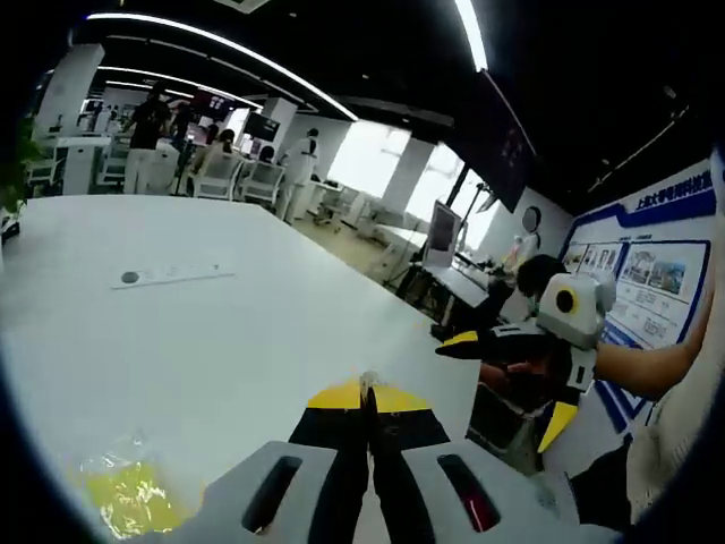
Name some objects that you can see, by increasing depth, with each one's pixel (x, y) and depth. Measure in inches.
black wall-mounted television: [486, 134], 26.6 in
computer monitor: [445, 224], 36.5 in
black wall-mounted television: [204, 103], 77.6 in
white office chair: [215, 179], 81.7 in
white office chair: [263, 183], 112.0 in
black wall-mounted television: [264, 128], 115.0 in
white office chair: [333, 206], 184.8 in

